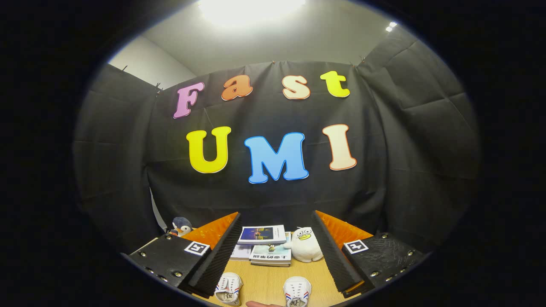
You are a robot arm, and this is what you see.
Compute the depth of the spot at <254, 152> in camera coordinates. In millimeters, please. 844 mm.
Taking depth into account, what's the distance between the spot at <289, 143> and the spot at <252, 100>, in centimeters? 42 cm.
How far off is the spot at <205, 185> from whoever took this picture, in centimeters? 85 cm.
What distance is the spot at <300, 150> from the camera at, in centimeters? 83 cm.
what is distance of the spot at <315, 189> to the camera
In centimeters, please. 81 cm.
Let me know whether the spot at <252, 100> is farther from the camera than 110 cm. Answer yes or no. No.
